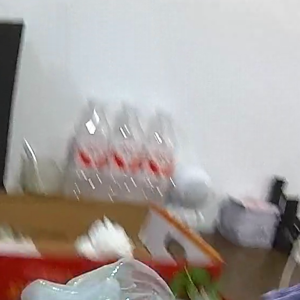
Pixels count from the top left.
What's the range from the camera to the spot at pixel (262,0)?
roughly 0.798 m
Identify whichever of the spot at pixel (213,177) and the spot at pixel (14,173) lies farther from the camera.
the spot at pixel (213,177)
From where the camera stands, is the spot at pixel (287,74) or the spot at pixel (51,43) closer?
the spot at pixel (51,43)
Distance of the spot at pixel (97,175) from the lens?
roughly 0.686 m
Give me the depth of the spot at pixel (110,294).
roughly 0.129 m
